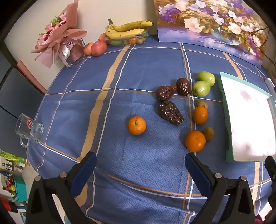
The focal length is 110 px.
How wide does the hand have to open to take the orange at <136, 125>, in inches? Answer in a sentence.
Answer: A gripper closing on the orange at <136, 125> needs an opening of about 1.4 in.
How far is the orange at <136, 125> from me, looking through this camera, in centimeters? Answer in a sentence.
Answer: The orange at <136, 125> appears at a camera distance of 19.1 cm.
